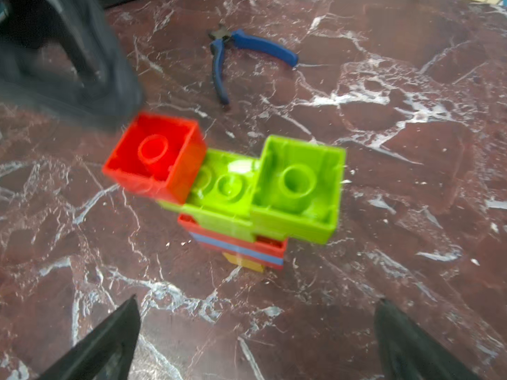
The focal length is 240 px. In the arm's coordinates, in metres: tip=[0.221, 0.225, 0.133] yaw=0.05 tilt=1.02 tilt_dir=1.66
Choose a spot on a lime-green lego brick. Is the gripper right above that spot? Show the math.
Lime-green lego brick: pixel (294, 208)
Going straight down, the gripper lands at: (266, 322)
Offset right in the picture ≈ 0.016 m
Offset up in the picture ≈ 0.031 m
Picture right, in the arm's axes = (cos(yaw), sin(yaw)) = (cos(0.05), sin(0.05)) = (0.999, 0.050)
Picture up, in the arm's axes = (-sin(yaw), cos(yaw)) = (-0.050, 0.999)
Move = offset right × picture right + offset up × picture up = 0.016 × (0.999, 0.050) + 0.031 × (-0.050, 0.999) = (0.014, 0.032) m
New position = tip + move = (0.221, 0.225) + (0.014, 0.032) = (0.235, 0.257) m
Length of the move = √(0.014² + 0.032²) = 0.035 m
Lined up (within 0.02 m)? 0.035 ≥ 0.02, so no
